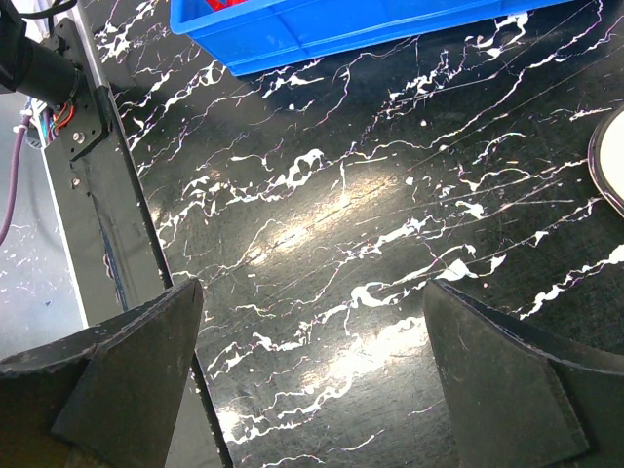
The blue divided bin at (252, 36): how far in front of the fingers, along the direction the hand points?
~251 mm

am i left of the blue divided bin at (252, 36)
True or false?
False

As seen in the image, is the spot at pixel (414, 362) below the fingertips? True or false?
True

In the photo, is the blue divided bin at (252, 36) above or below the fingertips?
Above

